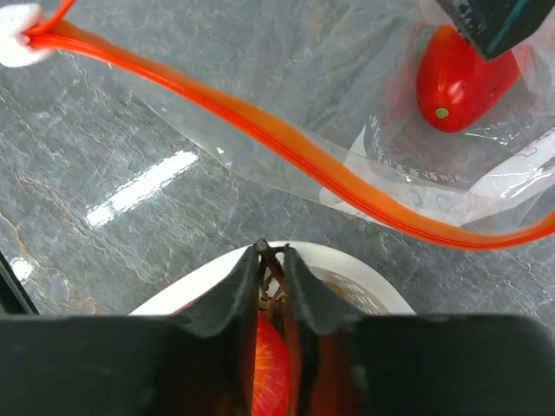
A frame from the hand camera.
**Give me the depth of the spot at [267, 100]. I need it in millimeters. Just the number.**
255

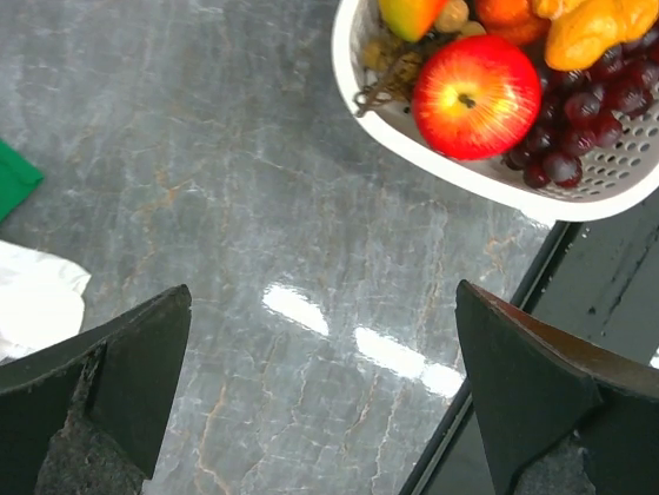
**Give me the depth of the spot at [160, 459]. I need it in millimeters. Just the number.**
409

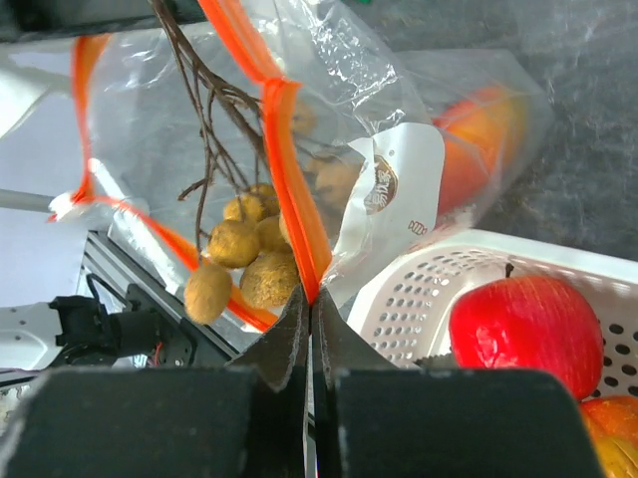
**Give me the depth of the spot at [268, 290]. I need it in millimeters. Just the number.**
159

